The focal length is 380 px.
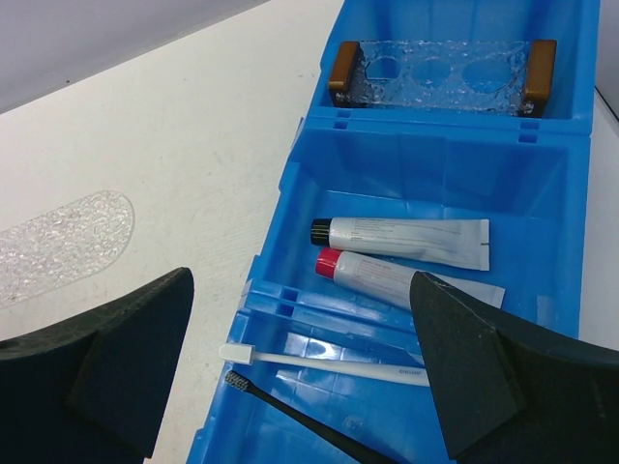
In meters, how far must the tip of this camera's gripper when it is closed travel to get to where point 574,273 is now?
0.18

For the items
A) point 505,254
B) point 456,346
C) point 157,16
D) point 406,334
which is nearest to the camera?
point 456,346

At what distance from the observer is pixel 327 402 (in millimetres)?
333

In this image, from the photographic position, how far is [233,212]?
440 millimetres

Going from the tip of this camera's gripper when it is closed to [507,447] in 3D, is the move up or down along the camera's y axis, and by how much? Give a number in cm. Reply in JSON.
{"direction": "down", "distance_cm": 2.7}

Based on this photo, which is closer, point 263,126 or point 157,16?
point 263,126

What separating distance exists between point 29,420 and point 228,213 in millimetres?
385

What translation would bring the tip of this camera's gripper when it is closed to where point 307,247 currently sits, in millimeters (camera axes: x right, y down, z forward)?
(2, -1, 239)

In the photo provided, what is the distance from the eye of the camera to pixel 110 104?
1.889 ft

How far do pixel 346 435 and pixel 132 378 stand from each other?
0.27 meters

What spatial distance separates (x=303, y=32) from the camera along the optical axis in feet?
1.70

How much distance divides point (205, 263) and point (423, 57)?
30.8cm

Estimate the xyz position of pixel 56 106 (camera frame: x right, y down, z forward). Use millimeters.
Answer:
(-408, -202, 612)

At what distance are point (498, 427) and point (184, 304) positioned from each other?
104mm

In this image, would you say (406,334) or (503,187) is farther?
(503,187)

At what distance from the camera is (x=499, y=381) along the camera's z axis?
8.1 centimetres

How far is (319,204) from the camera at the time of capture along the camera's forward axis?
15.96 inches

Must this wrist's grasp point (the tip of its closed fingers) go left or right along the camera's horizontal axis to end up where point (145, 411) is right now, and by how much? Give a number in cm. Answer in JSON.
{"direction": "left", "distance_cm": 4.2}

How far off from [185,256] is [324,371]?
0.20 meters

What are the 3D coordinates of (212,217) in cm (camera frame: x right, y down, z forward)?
(-11.1, -1.5, 44.5)

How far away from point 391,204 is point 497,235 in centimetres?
10.3

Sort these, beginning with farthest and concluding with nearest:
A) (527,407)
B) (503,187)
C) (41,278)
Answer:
(41,278) → (503,187) → (527,407)

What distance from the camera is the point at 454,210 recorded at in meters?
0.37

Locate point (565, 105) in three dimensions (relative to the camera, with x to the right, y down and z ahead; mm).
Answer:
(186, -90, 272)

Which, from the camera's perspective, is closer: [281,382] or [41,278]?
[281,382]

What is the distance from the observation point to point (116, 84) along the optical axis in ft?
1.94

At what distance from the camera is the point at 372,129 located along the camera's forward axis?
0.977 ft
